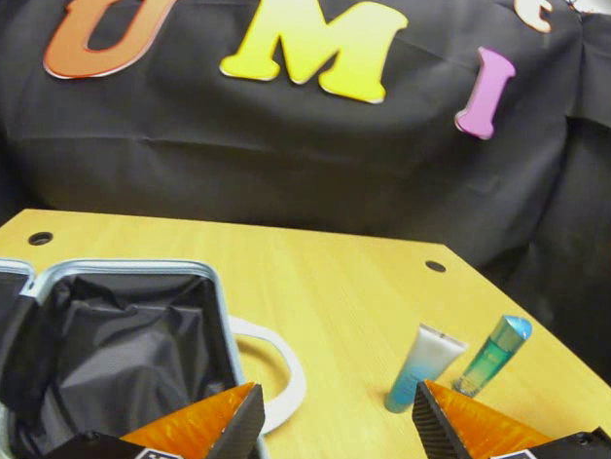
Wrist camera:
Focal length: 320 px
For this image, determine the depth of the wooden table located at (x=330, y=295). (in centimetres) 46.7 cm
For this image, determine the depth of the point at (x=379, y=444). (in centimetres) 21.9 cm
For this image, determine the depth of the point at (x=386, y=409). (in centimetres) 26.4 cm
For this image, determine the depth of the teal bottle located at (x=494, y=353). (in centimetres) 25.9 cm
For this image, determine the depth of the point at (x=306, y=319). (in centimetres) 40.0 cm
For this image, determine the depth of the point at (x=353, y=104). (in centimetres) 60.8 cm
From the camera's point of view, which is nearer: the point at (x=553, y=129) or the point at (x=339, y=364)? the point at (x=339, y=364)
